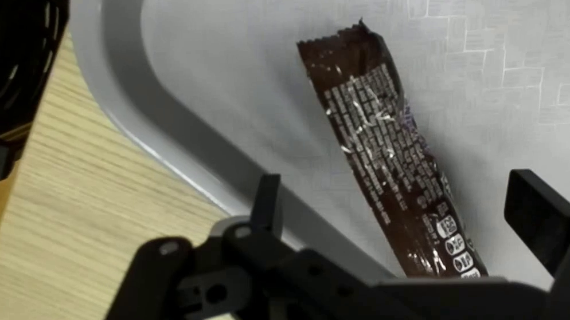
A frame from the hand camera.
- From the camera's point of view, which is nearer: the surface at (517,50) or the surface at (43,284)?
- The surface at (517,50)
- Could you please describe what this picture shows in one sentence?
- A bar in a dark brown wrapper with white printed text lies on a grey tray on a light wooden surface, with black gripper parts at the bottom and right.
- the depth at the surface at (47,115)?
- 186 mm
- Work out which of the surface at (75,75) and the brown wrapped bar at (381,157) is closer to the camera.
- The brown wrapped bar at (381,157)
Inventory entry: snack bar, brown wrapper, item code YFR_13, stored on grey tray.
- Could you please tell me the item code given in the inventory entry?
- The item code is YFR_13.
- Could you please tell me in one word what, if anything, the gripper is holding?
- Nothing
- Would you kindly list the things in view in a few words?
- Wrapped bar, grey tray, wooden surface, black gripper
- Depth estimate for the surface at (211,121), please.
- 179 mm
